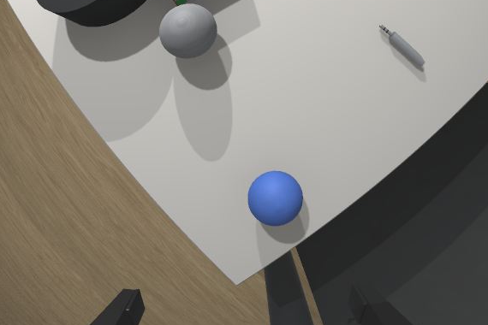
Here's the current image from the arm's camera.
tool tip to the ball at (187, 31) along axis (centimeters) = 8.0
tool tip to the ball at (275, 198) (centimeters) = 8.4
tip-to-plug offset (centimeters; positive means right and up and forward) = +14.0, +15.1, +11.1
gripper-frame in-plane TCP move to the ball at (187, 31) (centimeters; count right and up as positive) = -3.7, +13.9
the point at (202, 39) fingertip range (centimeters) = 16.3
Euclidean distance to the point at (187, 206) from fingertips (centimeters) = 13.0
